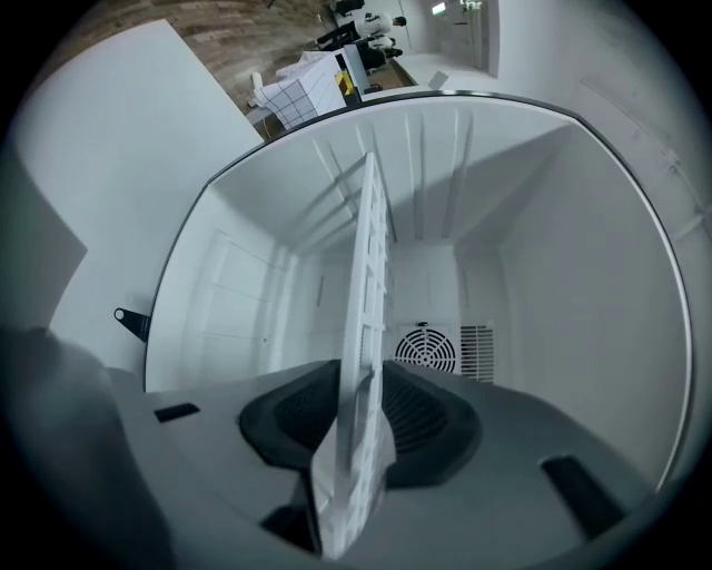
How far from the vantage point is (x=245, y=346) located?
214mm

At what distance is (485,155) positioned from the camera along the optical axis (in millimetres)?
106

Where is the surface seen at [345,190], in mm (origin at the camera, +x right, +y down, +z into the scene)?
(-14, -99, 170)

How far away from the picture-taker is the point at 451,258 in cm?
21.9

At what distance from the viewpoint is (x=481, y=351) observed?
175mm

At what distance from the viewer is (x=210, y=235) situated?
17.3 cm

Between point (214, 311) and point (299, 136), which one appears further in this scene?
point (214, 311)

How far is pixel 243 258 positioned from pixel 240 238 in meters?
0.029

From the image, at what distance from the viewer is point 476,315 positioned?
0.616 feet

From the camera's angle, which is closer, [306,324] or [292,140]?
[292,140]

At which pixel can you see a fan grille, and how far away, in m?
(423, 349), 0.198 m

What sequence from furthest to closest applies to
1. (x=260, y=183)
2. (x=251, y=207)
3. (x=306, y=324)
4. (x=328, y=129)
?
(x=306, y=324) > (x=251, y=207) > (x=260, y=183) > (x=328, y=129)

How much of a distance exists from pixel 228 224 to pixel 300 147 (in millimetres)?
150

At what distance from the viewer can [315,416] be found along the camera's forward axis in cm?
6.9

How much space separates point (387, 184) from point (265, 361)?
0.977 ft

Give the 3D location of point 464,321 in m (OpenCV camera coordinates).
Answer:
(0.136, 0.051, 0.192)

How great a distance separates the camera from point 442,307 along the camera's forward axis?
20.6 cm

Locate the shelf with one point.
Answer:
(367, 335)

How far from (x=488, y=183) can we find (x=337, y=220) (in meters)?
0.179
